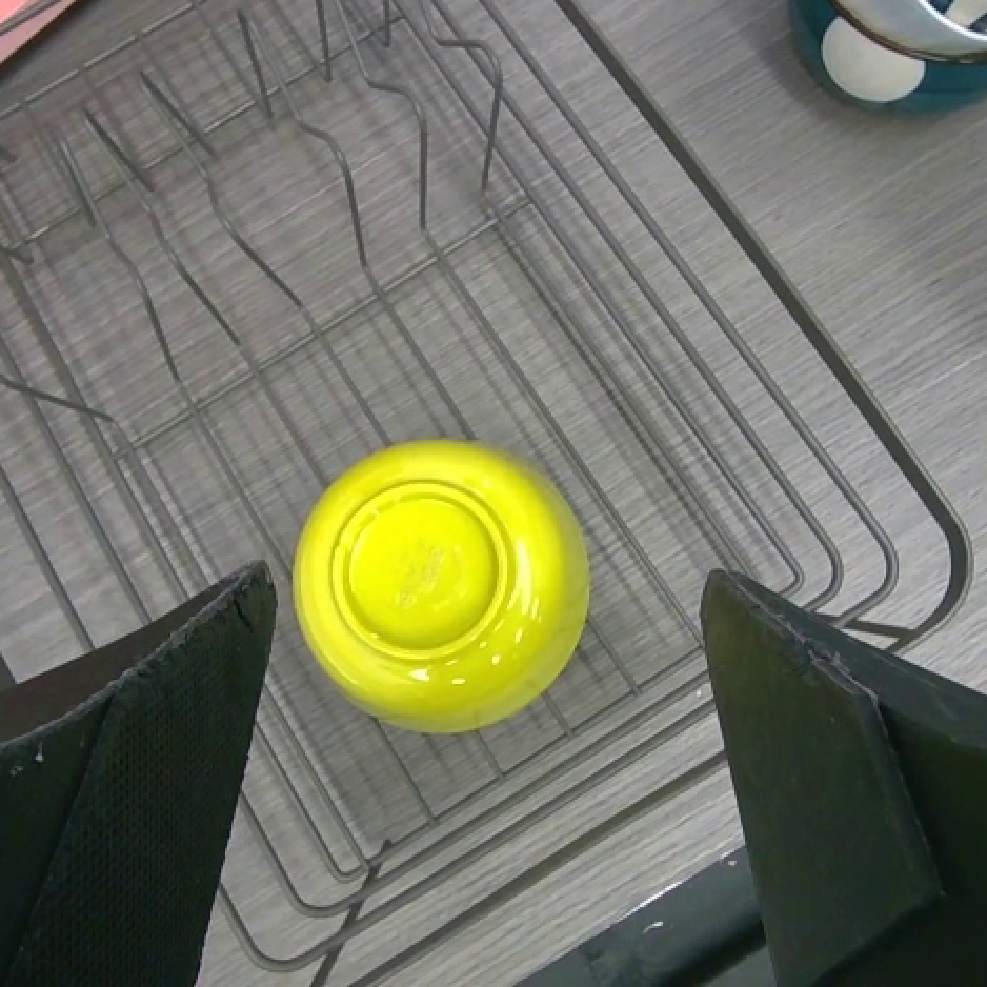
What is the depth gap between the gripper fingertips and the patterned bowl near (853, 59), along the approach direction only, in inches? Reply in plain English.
The patterned bowl near (853, 59) lies ahead of the gripper tips, along the gripper axis, by 9.7 inches.
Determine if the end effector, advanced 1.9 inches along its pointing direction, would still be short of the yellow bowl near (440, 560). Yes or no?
yes
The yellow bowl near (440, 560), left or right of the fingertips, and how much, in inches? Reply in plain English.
The left/right gap between the gripper fingers and the yellow bowl near (440, 560) measures 0.8 inches left.
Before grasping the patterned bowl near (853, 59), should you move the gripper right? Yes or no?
yes
